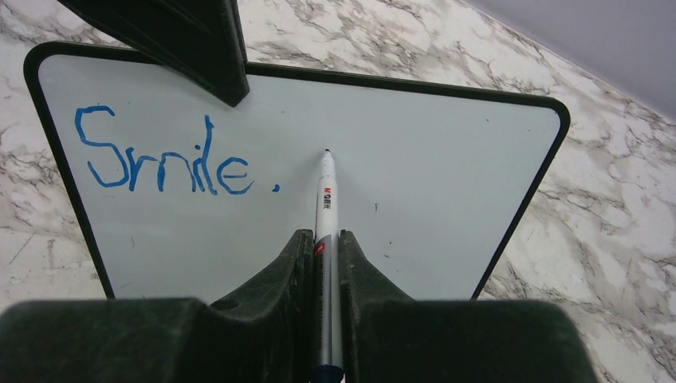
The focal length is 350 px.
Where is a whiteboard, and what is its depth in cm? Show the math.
Position in the image: (190, 171)
Edges: (59, 166), (519, 216)
Size in the image = √((519 − 59)² + (216 − 166)²) = 463 px
Physical size ≈ 29.8 cm
Depth = focal length × physical size / size in the image = 350 × 29.8 / 463 = 22.5 cm
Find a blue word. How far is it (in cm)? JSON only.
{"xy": [130, 171], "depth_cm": 20.2}
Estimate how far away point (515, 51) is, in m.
0.499
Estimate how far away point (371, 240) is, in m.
0.247
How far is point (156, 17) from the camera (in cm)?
14.7
